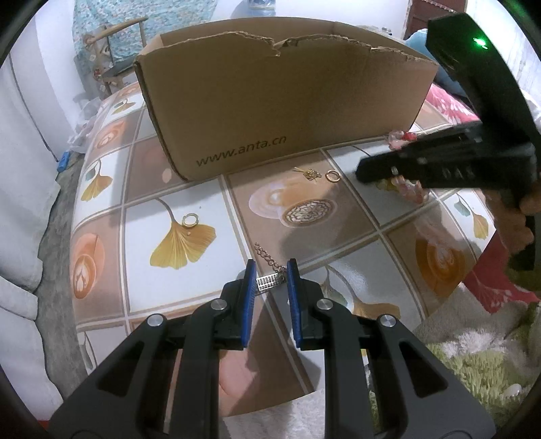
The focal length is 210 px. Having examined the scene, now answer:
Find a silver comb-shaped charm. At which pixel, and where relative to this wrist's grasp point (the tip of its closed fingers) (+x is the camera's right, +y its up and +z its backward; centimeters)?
(269,281), offset (-0.2, -0.7, 0.5)

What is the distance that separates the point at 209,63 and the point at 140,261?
0.139 meters

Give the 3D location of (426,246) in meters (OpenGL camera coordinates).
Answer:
(0.128, -0.026, -0.137)

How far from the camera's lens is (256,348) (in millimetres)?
103

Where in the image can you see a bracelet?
[410, 192]

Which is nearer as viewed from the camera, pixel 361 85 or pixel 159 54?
pixel 159 54

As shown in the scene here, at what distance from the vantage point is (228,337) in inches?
2.59

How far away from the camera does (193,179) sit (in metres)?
0.162

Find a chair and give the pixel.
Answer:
(121, 67)

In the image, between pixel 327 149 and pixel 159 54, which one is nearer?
pixel 159 54

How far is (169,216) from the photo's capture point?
14.8cm

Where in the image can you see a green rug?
[479, 365]

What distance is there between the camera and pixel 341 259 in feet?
0.440

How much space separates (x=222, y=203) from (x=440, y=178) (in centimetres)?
15.7

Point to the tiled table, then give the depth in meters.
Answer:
(176,188), 0.163 meters

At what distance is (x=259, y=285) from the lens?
12.4 centimetres

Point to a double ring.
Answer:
(190, 220)

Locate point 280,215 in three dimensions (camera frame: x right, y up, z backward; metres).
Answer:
(0.006, 0.000, -0.152)

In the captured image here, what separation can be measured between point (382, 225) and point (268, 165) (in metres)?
0.107

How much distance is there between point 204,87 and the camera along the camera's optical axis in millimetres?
101

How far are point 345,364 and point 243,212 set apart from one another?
4.80 inches

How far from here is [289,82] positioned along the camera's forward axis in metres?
0.119

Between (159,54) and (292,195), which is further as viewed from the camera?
(292,195)
